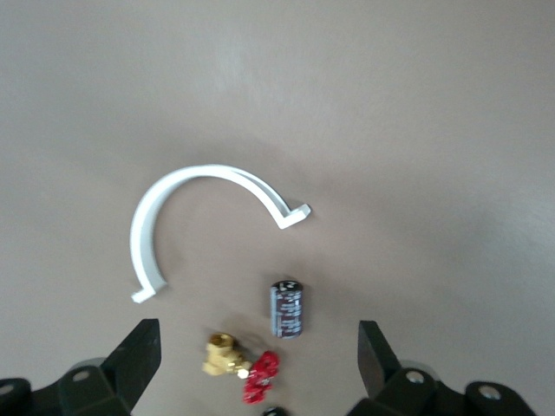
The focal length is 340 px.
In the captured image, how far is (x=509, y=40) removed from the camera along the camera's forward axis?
0.837 ft

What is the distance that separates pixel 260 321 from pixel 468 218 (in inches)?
8.58

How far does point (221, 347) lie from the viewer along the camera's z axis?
13.12 inches

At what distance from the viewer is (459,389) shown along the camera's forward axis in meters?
0.317

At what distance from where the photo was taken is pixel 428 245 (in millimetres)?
296

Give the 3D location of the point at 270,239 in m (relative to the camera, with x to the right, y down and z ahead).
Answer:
(-0.010, 0.027, 0.323)

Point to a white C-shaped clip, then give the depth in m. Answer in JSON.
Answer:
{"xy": [203, 172], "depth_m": 0.301}

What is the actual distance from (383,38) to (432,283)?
21.5 cm

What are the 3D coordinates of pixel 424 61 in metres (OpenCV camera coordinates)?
(0.116, -0.121, 0.268)

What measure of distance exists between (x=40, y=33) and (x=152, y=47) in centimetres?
11.9

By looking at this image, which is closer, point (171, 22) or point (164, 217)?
point (171, 22)

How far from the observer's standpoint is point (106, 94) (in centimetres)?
32.5

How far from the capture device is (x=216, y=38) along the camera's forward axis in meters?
0.295

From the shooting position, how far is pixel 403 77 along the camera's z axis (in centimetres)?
27.3

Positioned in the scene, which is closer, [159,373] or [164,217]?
[164,217]

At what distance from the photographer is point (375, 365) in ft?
0.399

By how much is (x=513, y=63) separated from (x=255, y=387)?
34.6cm

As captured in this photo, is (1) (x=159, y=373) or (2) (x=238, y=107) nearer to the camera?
(2) (x=238, y=107)
